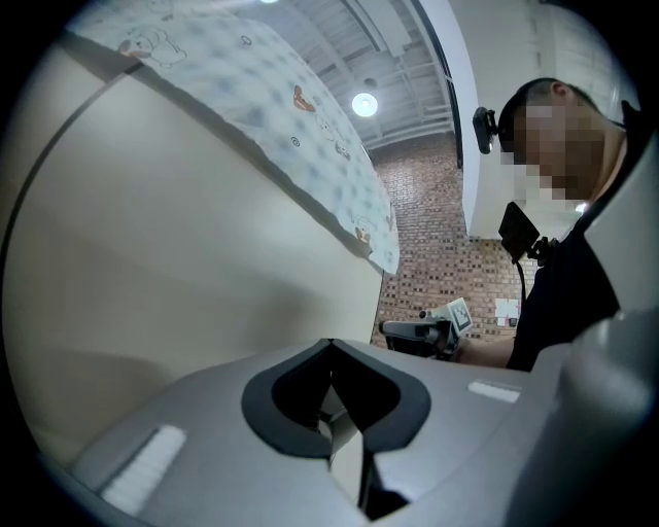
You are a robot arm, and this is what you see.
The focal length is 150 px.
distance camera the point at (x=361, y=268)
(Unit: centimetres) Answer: 48.3
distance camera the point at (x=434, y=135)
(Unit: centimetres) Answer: 277.4
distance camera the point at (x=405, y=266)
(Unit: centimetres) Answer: 220.0
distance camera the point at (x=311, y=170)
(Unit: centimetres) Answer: 28.3
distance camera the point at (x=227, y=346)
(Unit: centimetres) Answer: 17.6
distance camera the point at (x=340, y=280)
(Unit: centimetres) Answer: 38.6
